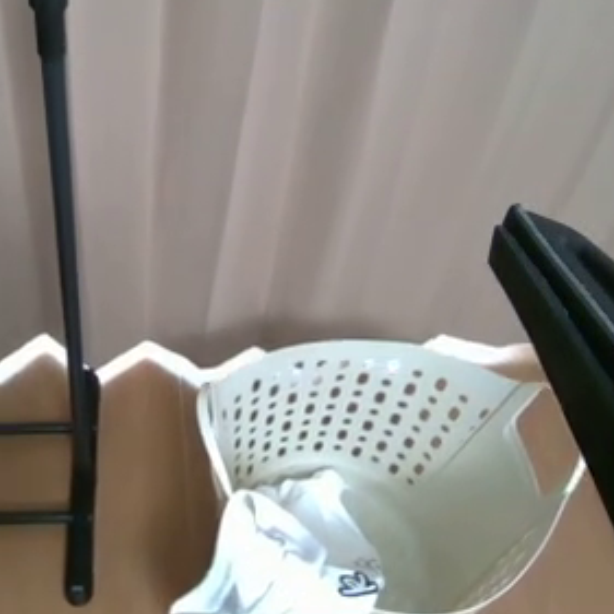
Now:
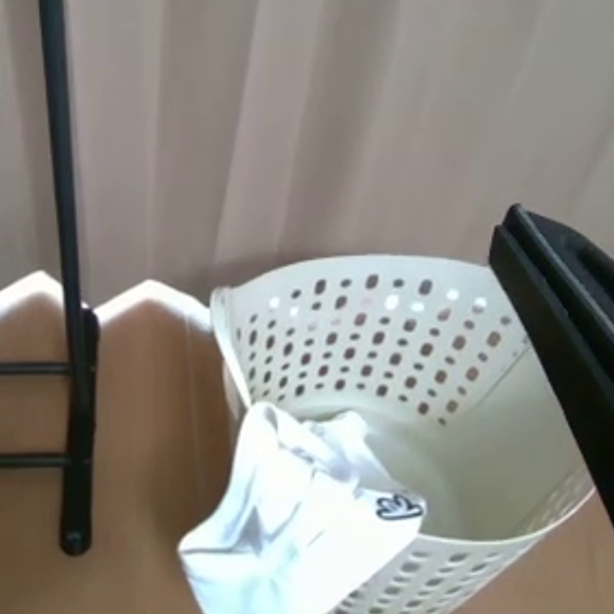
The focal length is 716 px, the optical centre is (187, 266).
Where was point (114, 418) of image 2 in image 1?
[113, 474]
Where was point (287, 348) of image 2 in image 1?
[269, 418]
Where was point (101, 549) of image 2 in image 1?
[102, 601]
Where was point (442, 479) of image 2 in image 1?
[412, 534]
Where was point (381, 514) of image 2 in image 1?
[342, 591]
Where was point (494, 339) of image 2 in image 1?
[455, 414]
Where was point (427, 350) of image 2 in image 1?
[396, 419]
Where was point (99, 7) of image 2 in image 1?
[100, 119]
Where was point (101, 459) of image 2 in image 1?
[101, 515]
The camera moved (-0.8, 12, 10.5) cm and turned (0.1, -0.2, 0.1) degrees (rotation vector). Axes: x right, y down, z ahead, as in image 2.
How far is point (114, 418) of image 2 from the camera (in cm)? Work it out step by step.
Match in image 1: (113, 474)
Lens distortion: small
Corrected for the turn = (113, 474) rotated by (-0.1, 0.2, -0.1) degrees = (116, 475)
Parallax in y = 475 - 418 = 57 px
Pixels from centre = 475 - 266 = 209 px
Depth = (focal length × move down - pixels from centre × move ahead) / parallax = (716 × 12 - 209 × 10.5) / 57 = (8592 - 2194.5) / 57 = 6397.5 / 57 = 112.2 cm
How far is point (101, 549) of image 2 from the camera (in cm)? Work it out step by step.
Match in image 1: (102, 601)
Lens distortion: small
Corrected for the turn = (102, 601) rotated by (-0.1, 0.2, -0.1) degrees = (105, 603)
Parallax in y = 603 - 549 = 54 px
Pixels from centre = 603 - 266 = 337 px
Depth = (focal length × move down - pixels from centre × move ahead) / parallax = (716 × 12 - 337 × 10.5) / 54 = (8592 - 3538.5) / 54 = 5053.5 / 54 = 93.6 cm
